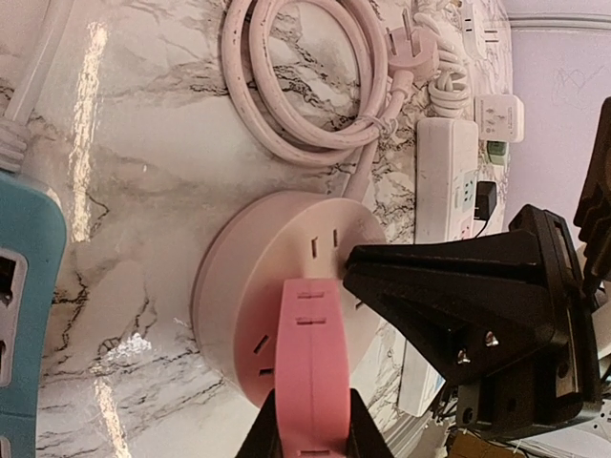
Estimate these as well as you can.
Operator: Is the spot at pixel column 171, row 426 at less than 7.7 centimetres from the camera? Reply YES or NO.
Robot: NO
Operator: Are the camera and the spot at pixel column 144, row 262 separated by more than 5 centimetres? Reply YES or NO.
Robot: YES
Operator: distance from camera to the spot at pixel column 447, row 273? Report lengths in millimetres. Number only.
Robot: 113
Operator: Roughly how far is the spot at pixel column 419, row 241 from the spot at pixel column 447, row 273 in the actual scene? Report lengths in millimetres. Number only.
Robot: 143
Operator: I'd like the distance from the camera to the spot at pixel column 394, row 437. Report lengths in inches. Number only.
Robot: 13.5
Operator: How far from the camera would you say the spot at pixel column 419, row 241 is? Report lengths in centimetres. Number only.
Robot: 25.0
